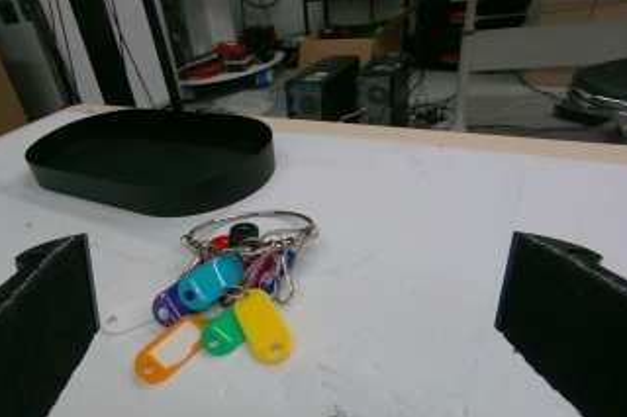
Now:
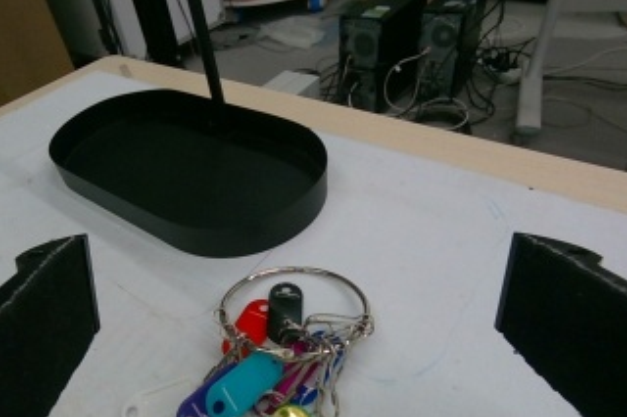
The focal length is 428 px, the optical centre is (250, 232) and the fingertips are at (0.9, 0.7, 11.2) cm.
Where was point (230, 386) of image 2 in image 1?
[198, 279]
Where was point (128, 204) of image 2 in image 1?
[100, 180]
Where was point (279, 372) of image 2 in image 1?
[240, 272]
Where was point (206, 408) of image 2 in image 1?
[179, 296]
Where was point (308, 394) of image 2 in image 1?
[267, 286]
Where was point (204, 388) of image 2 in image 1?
[176, 283]
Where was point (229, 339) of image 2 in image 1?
[195, 254]
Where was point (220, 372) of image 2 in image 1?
[189, 270]
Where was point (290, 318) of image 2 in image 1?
[248, 236]
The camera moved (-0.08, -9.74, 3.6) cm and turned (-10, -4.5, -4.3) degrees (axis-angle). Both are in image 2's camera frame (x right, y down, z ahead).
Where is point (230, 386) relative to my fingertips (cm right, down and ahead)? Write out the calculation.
Same point in image 1: (198, 279)
Lens distortion: small
Corrected for the turn = (198, 279) rotated by (10, 4.5, 4.3) degrees = (231, 201)
Parallax in y = 201 − 386 = -185 px
Pixels from centre = 201 − 232 = -31 px
Depth = (focal length × move down − pixels from centre × move ahead) ÷ parallax = (428 × (-9.74) − (-31) × 3.6) ÷ (-185) = (-4168.72 − (-111.6)) ÷ (-185) = -4057.12 ÷ (-185) = 21.9 cm
Right of the camera = (x − centre x) × depth ÷ focal length = (230 − 250) × 21.9 ÷ 428 = -1.0 cm
Down from the camera = (y − centre y) × depth ÷ focal length = (386 − 232) × 21.9 ÷ 428 = 7.9 cm
From the fingertips = (right, down, depth) − fingertips = (-1.0, 7.9, 21.9) − (0.9, 0.7, 11.2) = (-1.9, 7.2, 10.7) cm
Would the fingertips close on that exact spot? no
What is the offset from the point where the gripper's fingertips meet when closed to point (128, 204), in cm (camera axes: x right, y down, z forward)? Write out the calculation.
Same point in image 1: (100, 180)
Lens distortion: small
Corrected for the turn = (100, 180) rotated by (10, 4.5, 4.3) degrees = (139, 94)
Parallax in y = 94 − 204 = -110 px
Pixels from centre = 94 − 232 = -138 px
Depth = (focal length × move down − pixels from centre × move ahead) ÷ parallax = (428 × (-9.74) − (-138) × 3.6) ÷ (-110) = (-4168.72 − (-496.8)) ÷ (-110) = -3671.92 ÷ (-110) = 33.4 cm
Right of the camera = (x − centre x) × depth ÷ focal length = (128 − 250) × 33.4 ÷ 428 = -9.5 cm
Down from the camera = (y − centre y) × depth ÷ focal length = (204 − 232) × 33.4 ÷ 428 = -2.2 cm
From the fingertips = (right, down, depth) − fingertips = (-9.5, -2.2, 33.4) − (0.9, 0.7, 11.2) = (-10.4, -2.9, 22.2) cm
Would the fingertips close on that exact spot? no
